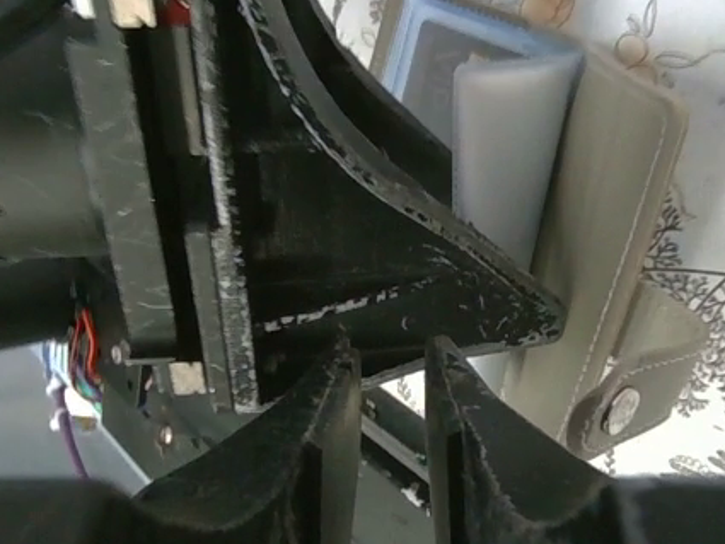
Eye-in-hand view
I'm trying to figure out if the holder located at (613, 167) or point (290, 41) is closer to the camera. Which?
Point (290, 41)
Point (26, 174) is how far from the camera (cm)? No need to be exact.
About 15 centimetres
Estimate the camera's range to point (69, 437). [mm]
About 516 millimetres
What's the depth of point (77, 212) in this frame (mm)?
About 155 millimetres
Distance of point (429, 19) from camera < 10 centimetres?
No
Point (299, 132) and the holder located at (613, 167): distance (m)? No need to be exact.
About 0.07 metres
